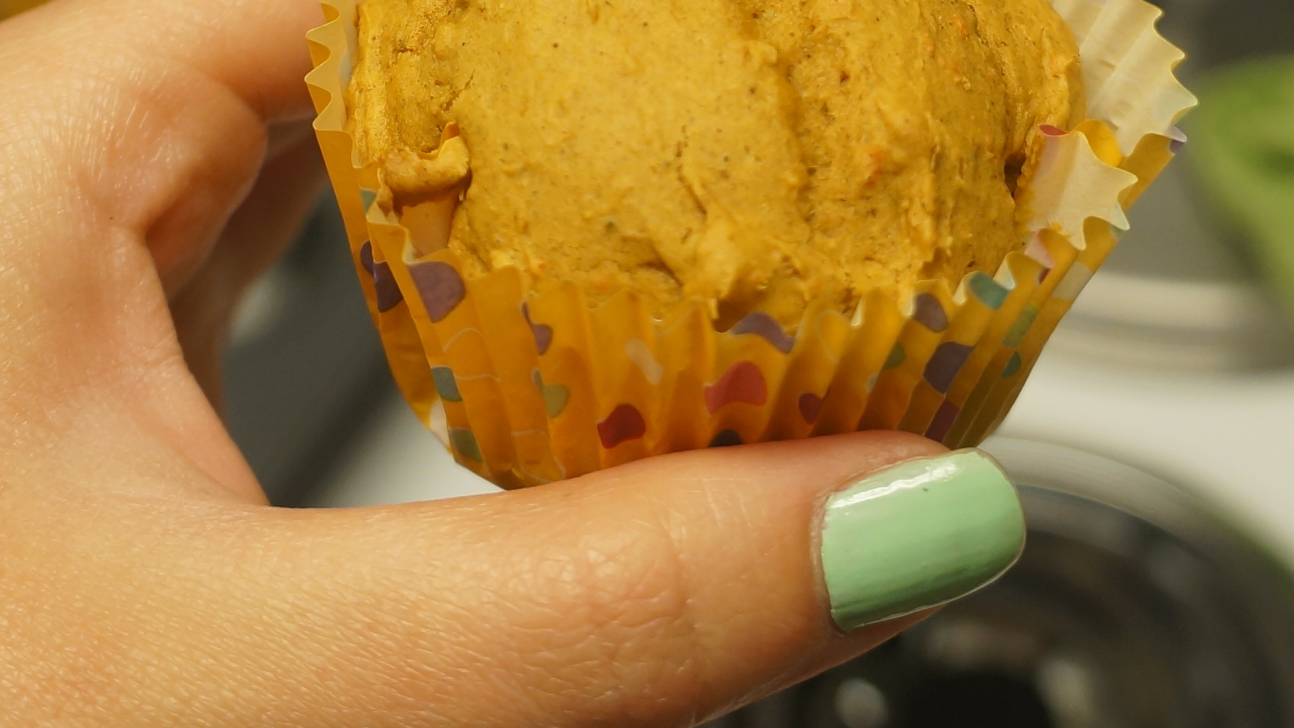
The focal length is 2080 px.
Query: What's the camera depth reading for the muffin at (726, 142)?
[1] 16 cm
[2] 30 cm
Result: 1
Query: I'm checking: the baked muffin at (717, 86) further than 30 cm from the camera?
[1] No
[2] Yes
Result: 1
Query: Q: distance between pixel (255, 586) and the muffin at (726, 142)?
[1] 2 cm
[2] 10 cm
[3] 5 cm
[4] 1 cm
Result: 3
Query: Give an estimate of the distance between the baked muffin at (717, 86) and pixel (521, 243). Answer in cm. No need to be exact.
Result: 2 cm
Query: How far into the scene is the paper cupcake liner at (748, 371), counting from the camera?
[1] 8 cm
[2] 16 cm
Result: 2
